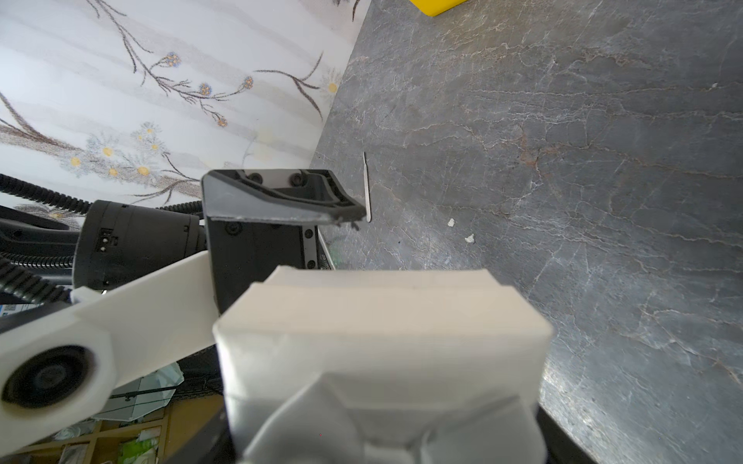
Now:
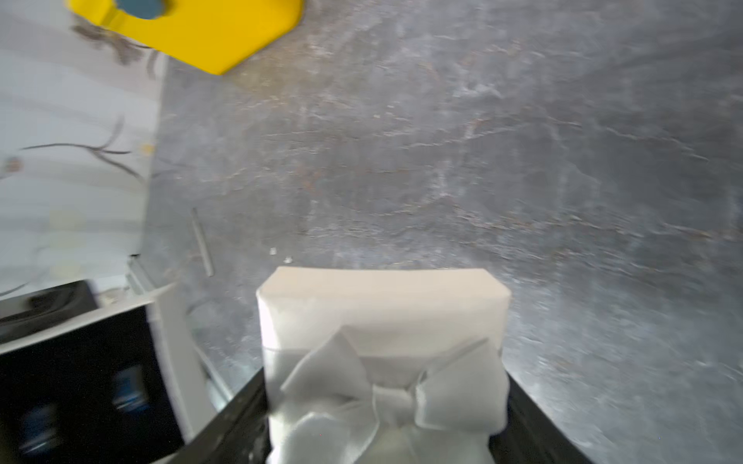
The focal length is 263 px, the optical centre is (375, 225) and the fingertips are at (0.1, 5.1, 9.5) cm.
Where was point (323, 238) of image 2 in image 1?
[535, 232]
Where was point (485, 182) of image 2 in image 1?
out of view
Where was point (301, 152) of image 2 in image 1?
[530, 118]
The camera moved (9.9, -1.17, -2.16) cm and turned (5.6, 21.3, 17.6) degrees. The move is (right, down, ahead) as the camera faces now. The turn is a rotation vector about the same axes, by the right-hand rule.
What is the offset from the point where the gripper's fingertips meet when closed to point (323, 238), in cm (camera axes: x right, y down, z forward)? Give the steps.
Match in image 1: (535, 232)
Lens distortion: small
Corrected for the turn = (535, 232) rotated by (-5.6, -21.3, -17.6) degrees = (422, 226)
Shift in x = 422 - 323 = 99 px
Pixels from centre = 422 - 375 = 47 px
Depth = (focal length * move right - pixels from centre * move ahead) / shift = (263 * 9.9 - 47 * (-2.16)) / 99 = (2603.7 - (-101.52)) / 99 = 2705.22 / 99 = 27.3 cm
Right of the camera: about -5.3 cm
Down from the camera: about 1.2 cm
From the fingertips = (right, down, depth) - fingertips = (-5.3, 1.2, 27.3) - (0.1, 5.1, 9.5) = (-5.4, -3.9, 17.8) cm
Would closing now pinch that exact spot? no
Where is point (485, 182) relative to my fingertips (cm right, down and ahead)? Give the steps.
Match in image 1: out of view, so can't triangulate
Depth by eye: about 18.9 cm
Right of the camera: about 7.9 cm
Down from the camera: about -2.9 cm
From the fingertips = (right, down, depth) - fingertips = (7.9, -2.9, 18.9) - (0.1, 5.1, 9.5) = (7.8, -8.0, 9.4) cm
Would closing now pinch that exact spot? no
